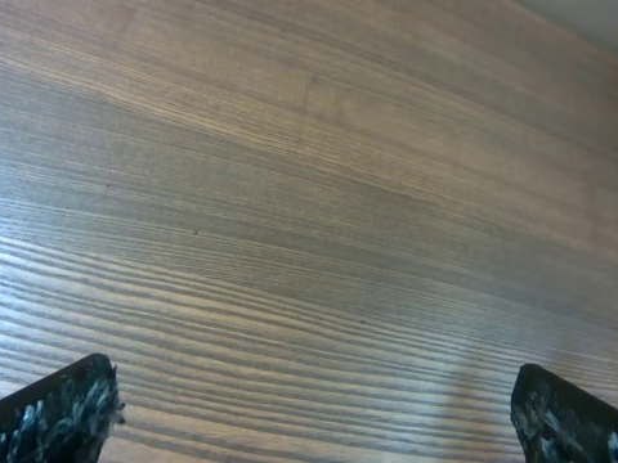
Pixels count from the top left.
distance camera the spot at pixel column 177, row 45
Answer in cm. Digits only.
36.2

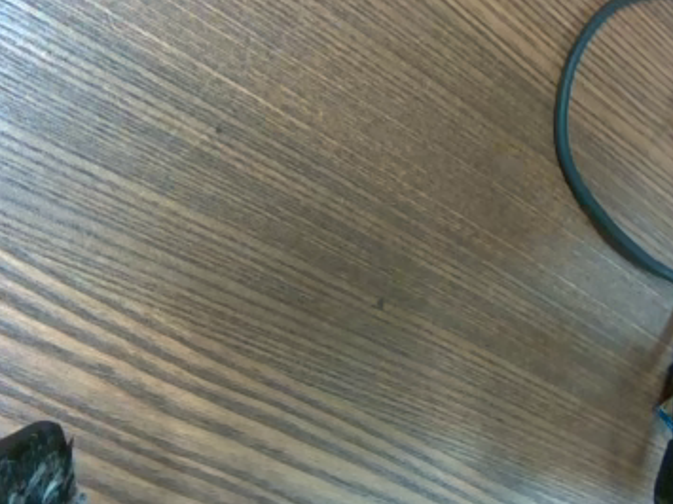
distance camera the spot at pixel column 163, row 8
Answer in cm. Digits only.
15.8

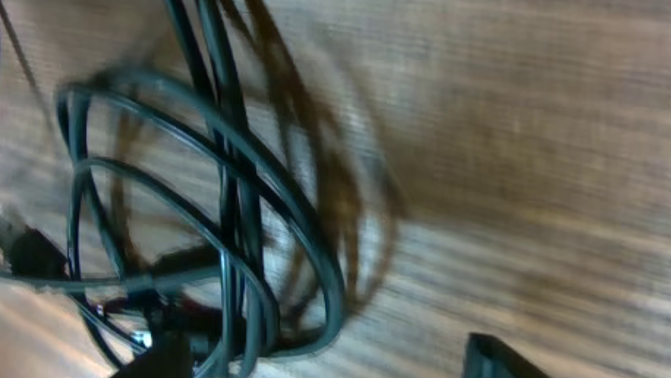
distance camera the spot at pixel column 479, row 2
Answer in cm. Digits only.
8.1

